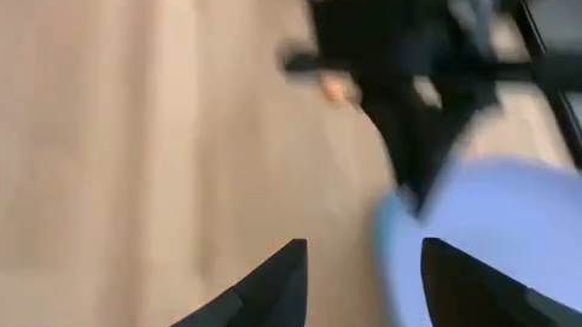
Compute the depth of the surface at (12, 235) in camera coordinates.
10.1 inches
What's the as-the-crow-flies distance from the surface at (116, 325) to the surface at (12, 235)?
3.3 inches
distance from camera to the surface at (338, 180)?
14.0 inches
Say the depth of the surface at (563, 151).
19.4 inches
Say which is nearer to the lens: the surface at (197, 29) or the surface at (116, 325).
the surface at (116, 325)
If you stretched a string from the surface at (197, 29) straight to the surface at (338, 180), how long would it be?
7.5 inches
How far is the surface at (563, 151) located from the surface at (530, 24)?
8.3 inches
